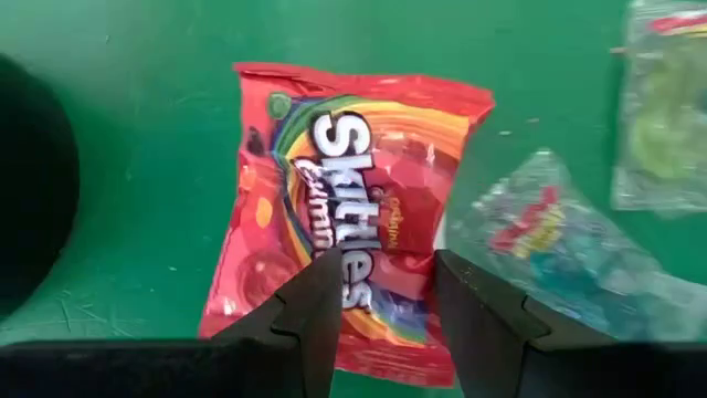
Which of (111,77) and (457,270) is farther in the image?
(111,77)

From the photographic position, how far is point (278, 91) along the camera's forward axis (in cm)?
10.6

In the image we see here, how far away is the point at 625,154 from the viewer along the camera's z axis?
0.374 ft

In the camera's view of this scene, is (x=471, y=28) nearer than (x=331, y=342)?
No

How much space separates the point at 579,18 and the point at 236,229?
0.136 metres

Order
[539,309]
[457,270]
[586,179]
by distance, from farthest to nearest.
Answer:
1. [586,179]
2. [457,270]
3. [539,309]

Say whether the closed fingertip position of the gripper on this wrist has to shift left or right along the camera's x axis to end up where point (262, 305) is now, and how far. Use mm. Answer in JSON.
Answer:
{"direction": "left", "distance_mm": 28}

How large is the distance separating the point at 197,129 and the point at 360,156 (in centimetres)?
6.5

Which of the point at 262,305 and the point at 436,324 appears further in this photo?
the point at 436,324

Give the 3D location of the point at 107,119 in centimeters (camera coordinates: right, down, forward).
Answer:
(-9.1, -3.0, 13.0)

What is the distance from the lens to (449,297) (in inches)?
3.57

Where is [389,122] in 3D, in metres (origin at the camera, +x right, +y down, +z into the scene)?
(0.009, -0.023, 0.101)

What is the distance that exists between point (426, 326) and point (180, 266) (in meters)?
0.084

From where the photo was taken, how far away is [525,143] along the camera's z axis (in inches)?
4.67

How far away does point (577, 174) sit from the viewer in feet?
0.379

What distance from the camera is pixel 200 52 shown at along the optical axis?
0.130m

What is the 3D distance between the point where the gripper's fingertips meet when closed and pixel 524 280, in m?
0.043

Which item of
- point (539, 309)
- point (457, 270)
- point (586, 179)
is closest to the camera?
point (539, 309)

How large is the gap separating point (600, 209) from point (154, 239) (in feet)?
0.488

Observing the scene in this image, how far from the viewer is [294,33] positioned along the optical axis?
129mm

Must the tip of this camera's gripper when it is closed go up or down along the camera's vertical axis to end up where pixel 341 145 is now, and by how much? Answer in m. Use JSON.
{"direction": "up", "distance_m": 0.035}

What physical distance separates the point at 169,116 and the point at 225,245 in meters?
0.054

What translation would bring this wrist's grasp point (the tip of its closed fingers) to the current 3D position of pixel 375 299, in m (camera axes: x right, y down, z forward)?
(-0.005, 0.009, -0.004)

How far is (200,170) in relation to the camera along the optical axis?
0.125m

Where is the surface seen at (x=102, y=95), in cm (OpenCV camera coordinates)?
(-9.4, -4.0, 13.1)

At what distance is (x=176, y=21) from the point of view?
13.2 centimetres

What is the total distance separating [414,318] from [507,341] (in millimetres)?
43
